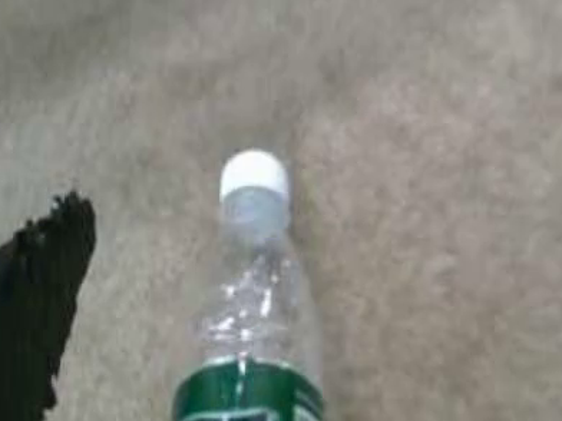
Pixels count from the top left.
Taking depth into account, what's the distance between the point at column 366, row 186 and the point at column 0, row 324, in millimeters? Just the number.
250
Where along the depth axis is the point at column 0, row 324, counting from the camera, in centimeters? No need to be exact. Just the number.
10
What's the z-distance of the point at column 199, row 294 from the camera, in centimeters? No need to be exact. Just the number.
33
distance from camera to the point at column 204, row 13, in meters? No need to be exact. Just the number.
0.42
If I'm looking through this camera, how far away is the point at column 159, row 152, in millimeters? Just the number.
377
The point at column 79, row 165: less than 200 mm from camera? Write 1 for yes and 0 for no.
0
